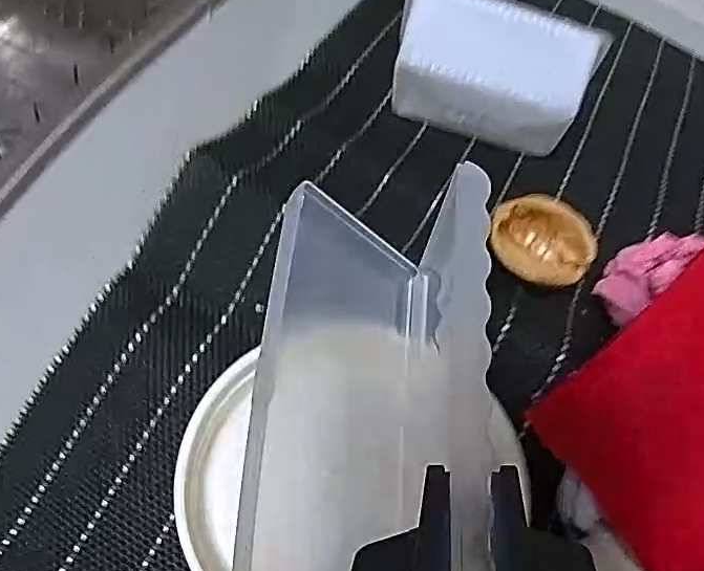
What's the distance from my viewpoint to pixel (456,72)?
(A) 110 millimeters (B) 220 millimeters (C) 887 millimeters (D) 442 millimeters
(B)
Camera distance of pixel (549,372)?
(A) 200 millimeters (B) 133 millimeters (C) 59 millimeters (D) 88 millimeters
(A)
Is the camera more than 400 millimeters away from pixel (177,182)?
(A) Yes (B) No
(B)
